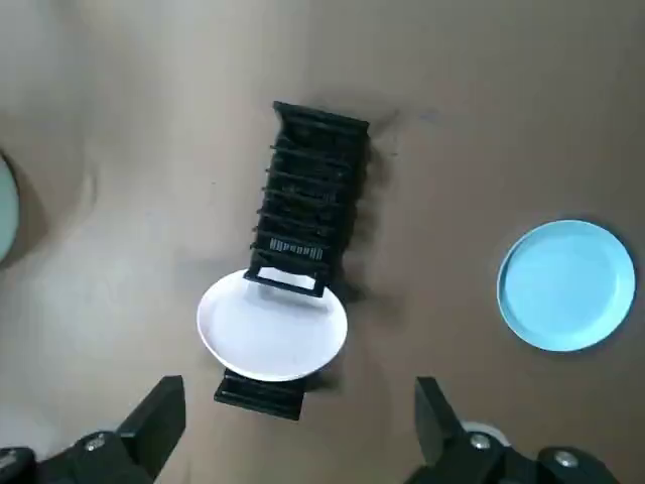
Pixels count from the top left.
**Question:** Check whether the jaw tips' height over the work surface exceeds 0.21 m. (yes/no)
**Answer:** Yes.

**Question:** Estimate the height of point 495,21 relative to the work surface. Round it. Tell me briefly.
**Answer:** It's 0.00 m up.

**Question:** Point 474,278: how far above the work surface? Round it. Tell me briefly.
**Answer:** It's 0.00 m up.

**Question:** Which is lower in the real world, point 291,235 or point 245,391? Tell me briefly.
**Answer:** It's point 291,235.

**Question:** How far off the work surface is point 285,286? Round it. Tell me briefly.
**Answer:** It's 0.06 m up.

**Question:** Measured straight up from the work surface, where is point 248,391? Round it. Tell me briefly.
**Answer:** It's 0.06 m up.

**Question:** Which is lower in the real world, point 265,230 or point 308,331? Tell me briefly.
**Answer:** Point 265,230 is lower.

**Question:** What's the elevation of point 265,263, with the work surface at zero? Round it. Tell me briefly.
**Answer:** Its height is 0.04 m.

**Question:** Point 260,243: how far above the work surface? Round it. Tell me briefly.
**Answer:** Its height is 0.04 m.

